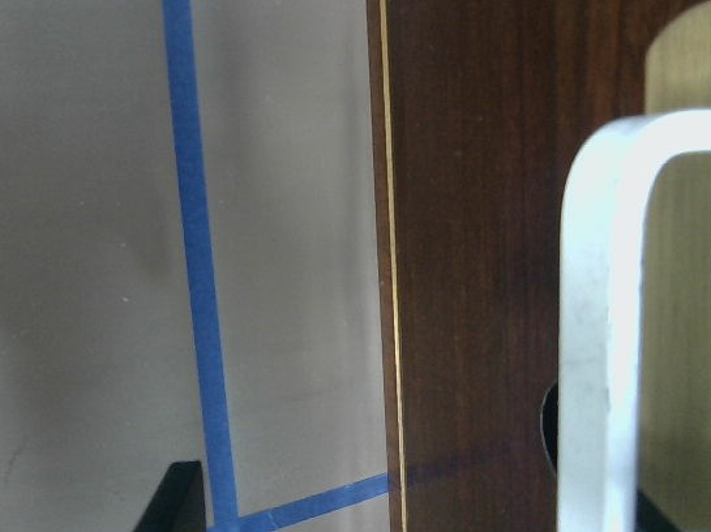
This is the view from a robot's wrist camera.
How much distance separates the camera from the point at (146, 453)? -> The point at (146, 453) sits about 229 mm away.
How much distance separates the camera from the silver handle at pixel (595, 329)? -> The silver handle at pixel (595, 329) sits about 125 mm away.
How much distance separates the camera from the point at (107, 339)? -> The point at (107, 339) sits about 218 mm away.
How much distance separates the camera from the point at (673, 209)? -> The point at (673, 209) sits about 134 mm away.
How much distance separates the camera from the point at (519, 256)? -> The point at (519, 256) sits about 191 mm away.
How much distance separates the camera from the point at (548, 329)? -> The point at (548, 329) sits about 185 mm away.
